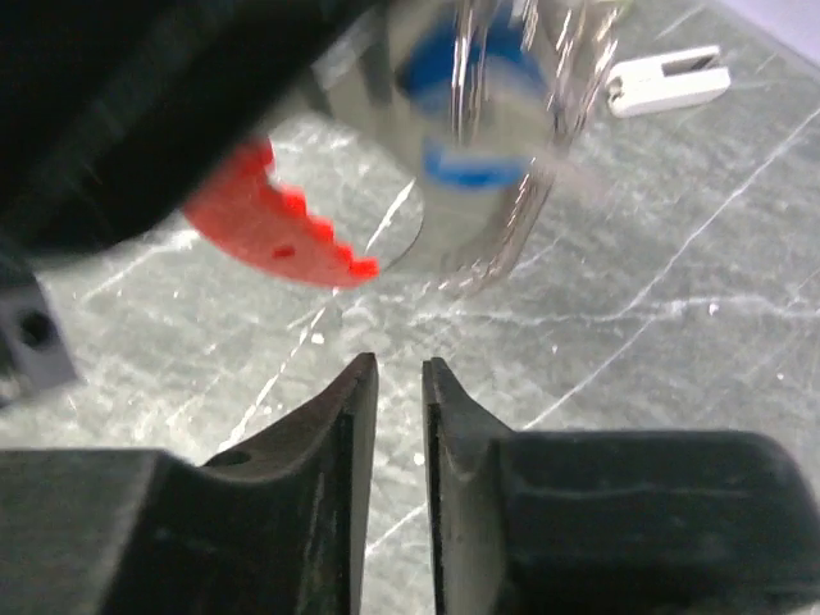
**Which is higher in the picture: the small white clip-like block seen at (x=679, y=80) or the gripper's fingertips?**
The small white clip-like block seen at (x=679, y=80).

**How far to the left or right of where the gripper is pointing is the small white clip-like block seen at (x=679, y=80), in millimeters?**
216 millimeters right.

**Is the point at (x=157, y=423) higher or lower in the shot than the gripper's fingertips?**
Lower.

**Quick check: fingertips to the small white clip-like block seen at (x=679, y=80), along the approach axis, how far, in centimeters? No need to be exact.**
Roughly 32 centimeters.

